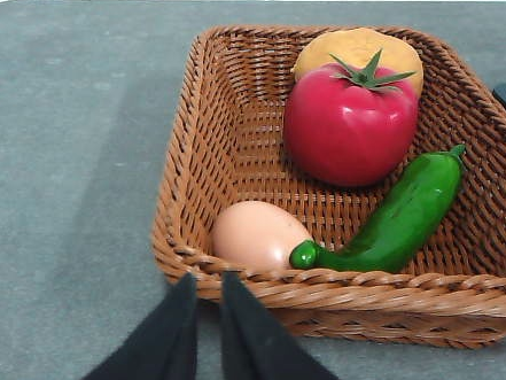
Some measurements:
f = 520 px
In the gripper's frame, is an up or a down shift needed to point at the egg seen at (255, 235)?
down
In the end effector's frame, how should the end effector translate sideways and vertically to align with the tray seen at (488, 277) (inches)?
right 4.0 in / down 1.5 in
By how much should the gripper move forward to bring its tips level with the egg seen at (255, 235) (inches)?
4.2 in
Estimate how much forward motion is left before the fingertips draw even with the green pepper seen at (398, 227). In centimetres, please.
13.0 cm
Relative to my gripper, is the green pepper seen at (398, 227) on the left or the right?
right
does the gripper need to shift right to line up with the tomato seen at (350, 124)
yep
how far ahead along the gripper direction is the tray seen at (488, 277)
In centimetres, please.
6.3 cm
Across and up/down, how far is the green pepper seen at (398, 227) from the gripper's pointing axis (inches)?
right 3.7 in / down 2.0 in
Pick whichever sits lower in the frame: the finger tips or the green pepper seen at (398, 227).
the finger tips
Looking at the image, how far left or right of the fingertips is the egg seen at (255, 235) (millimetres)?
right 20 mm
